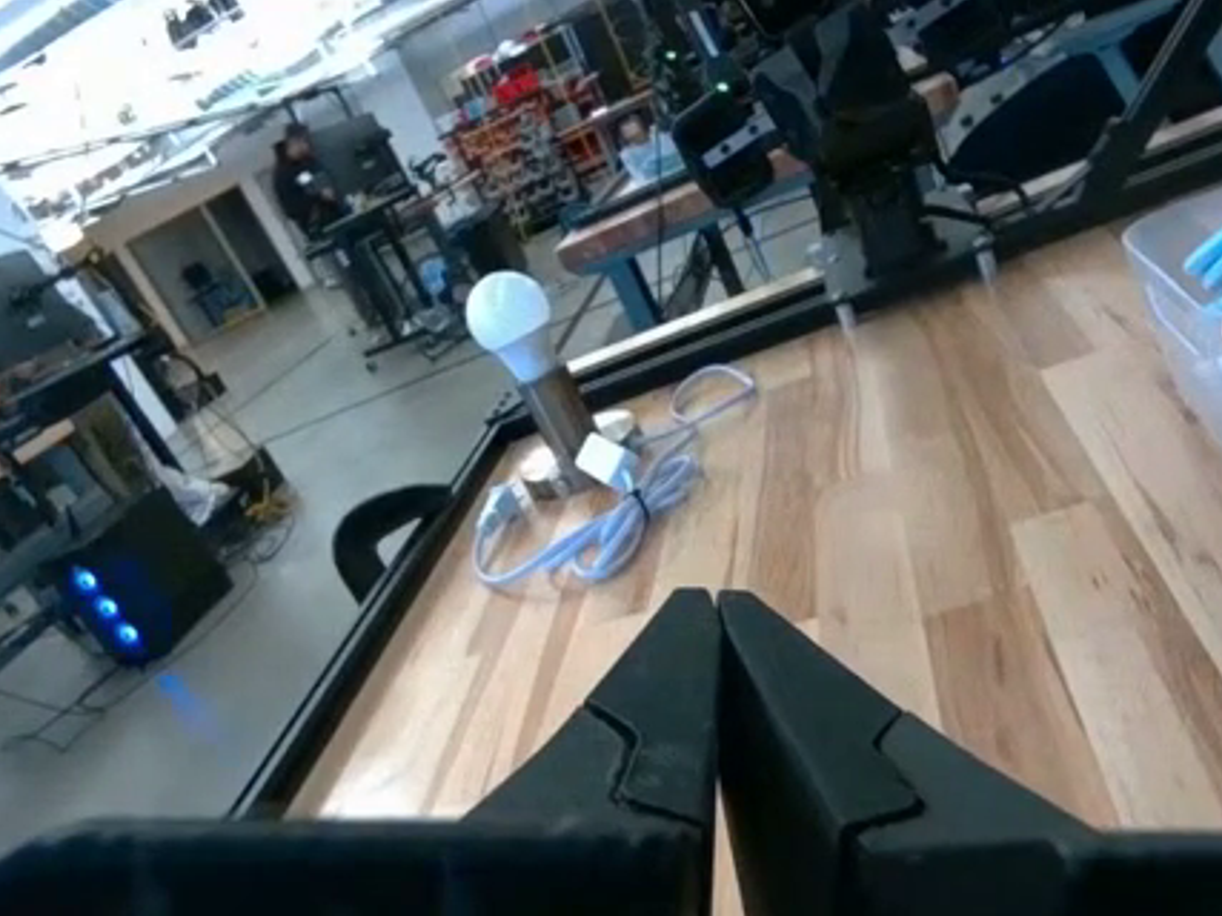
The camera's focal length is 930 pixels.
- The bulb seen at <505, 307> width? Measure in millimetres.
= 55
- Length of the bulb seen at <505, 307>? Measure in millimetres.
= 78
